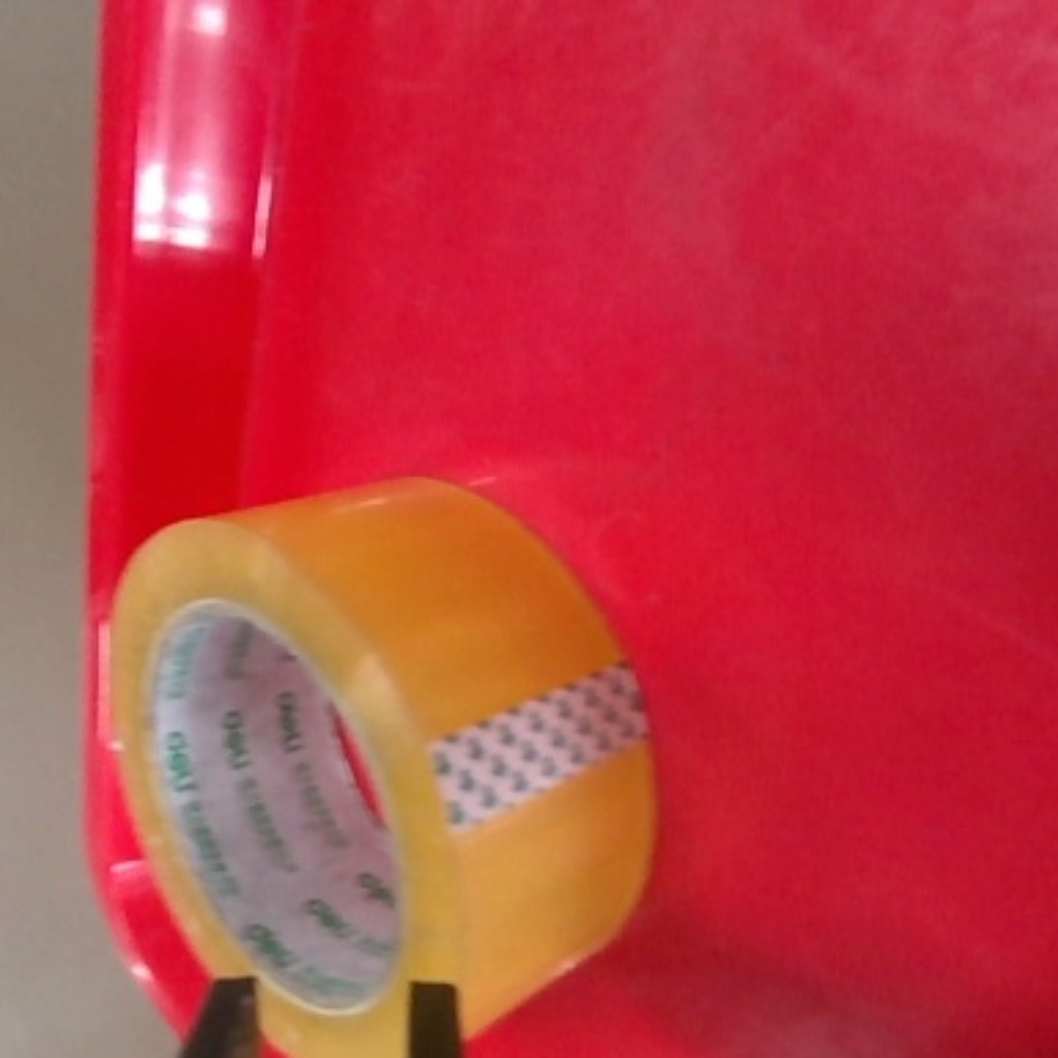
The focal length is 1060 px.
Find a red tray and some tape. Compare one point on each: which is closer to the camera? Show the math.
Red tray: pixel (851, 322), depth ≈ 14.1 cm
Tape: pixel (382, 724), depth ≈ 16.3 cm
Depths: 14.1 < 16.3
Closer: red tray
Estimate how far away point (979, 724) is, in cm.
14.2
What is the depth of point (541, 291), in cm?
17.8
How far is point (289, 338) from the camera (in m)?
0.23
